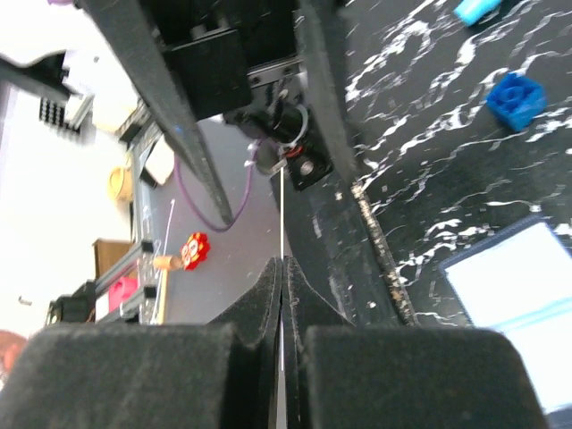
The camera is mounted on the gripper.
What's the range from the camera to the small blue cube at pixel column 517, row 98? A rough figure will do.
0.31 m.

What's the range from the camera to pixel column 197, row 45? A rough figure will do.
0.18 m.

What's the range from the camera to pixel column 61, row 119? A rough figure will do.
2.52 m.

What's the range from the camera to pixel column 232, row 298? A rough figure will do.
0.58 m.

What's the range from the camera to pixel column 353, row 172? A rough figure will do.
0.17 m.

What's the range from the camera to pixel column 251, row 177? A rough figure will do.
0.61 m.

